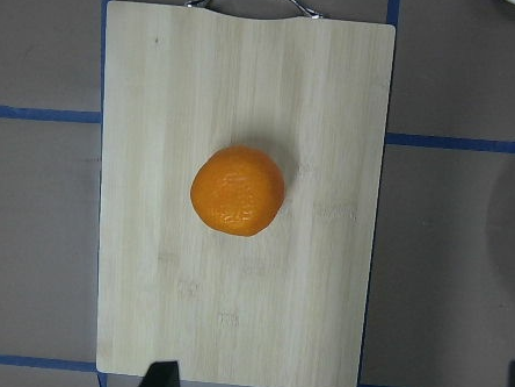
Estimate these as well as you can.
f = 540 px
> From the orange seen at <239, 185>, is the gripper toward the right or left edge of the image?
right
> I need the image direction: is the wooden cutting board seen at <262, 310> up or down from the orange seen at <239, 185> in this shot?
down
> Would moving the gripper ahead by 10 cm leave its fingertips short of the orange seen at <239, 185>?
yes
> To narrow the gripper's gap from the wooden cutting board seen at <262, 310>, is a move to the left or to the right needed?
left
